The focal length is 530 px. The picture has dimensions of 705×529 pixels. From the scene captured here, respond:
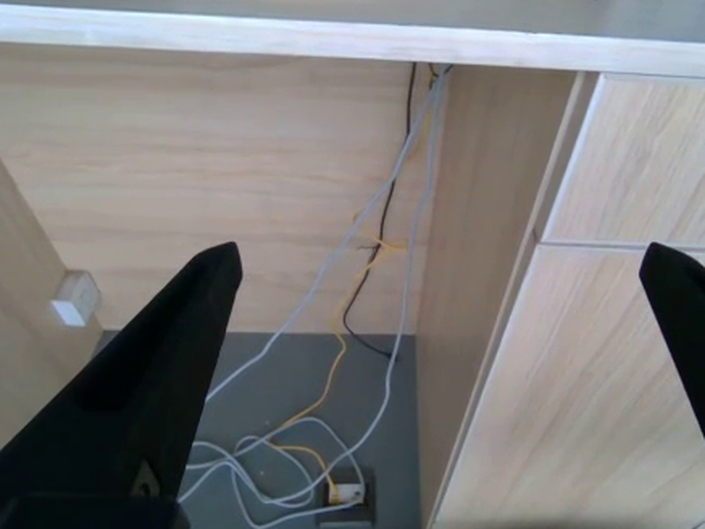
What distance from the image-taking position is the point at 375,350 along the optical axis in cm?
125.0

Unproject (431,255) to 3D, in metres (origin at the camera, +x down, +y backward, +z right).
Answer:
(-0.014, -0.972, 0.146)

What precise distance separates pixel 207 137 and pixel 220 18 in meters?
0.697

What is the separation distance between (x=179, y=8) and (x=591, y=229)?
0.900ft

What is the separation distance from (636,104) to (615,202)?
0.071 metres

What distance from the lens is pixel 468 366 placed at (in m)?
0.573

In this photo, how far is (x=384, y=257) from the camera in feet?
3.599

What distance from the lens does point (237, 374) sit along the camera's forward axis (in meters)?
1.236

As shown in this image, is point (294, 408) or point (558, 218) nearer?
point (558, 218)

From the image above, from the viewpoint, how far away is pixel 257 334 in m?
1.305

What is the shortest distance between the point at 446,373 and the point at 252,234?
1.686 ft

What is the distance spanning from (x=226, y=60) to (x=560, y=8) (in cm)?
65.4

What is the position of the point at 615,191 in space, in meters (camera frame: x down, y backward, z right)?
(-0.046, -0.327, 0.166)

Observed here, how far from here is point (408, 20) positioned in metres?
0.263

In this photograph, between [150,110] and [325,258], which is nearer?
[150,110]

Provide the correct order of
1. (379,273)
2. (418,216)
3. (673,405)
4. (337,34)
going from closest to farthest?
(337,34)
(673,405)
(418,216)
(379,273)

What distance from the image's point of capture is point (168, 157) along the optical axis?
966mm

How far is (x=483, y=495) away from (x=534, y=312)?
0.429 metres

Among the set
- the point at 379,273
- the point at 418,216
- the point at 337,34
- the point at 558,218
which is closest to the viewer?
the point at 337,34

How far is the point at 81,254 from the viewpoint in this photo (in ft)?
3.789

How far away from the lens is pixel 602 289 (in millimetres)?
398

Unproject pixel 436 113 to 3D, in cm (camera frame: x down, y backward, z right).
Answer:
(-22.4, -80.3, 12.7)

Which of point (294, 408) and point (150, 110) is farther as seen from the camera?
point (294, 408)
